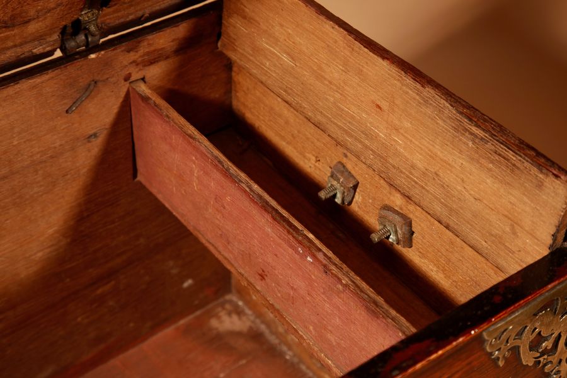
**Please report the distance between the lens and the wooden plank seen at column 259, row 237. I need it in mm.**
The estimated depth of the wooden plank seen at column 259, row 237 from the camera is 741mm.

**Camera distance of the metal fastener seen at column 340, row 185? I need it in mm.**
The metal fastener seen at column 340, row 185 has a depth from the camera of 797mm.

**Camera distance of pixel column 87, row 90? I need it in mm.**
Measured from the camera, pixel column 87, row 90 is 790mm away.

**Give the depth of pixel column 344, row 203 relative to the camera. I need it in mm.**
The depth of pixel column 344, row 203 is 801mm.

